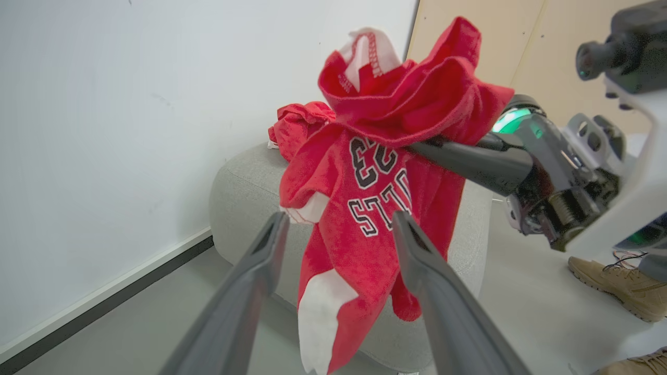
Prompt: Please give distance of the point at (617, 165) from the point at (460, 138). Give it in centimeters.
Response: 8.9 centimeters

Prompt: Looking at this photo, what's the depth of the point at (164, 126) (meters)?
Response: 0.534 meters

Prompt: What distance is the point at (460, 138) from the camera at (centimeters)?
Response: 16.1 centimeters

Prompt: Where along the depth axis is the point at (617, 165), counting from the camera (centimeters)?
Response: 14.0 centimeters

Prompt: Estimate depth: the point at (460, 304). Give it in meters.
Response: 0.066 meters

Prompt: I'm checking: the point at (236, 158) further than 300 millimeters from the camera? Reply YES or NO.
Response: YES

